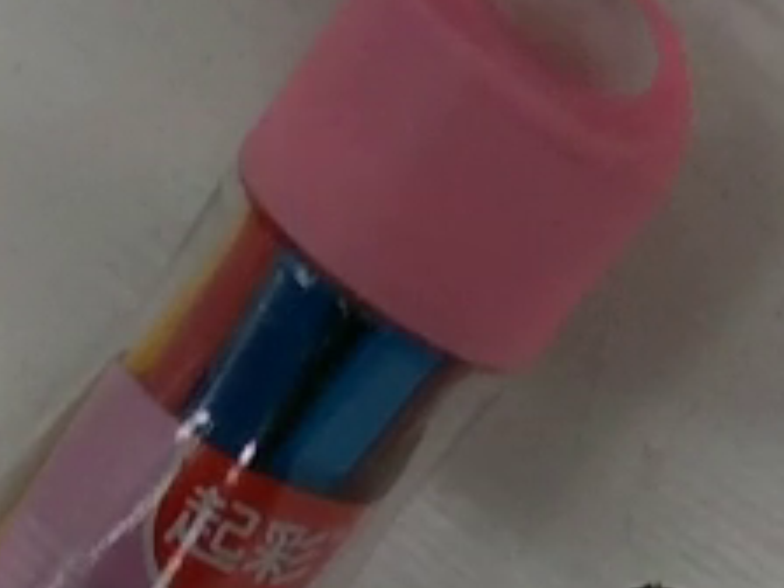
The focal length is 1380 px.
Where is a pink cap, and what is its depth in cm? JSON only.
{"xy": [449, 155], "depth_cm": 14.1}
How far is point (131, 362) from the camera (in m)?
0.17
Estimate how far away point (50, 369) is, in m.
0.20
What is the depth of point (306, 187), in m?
0.15
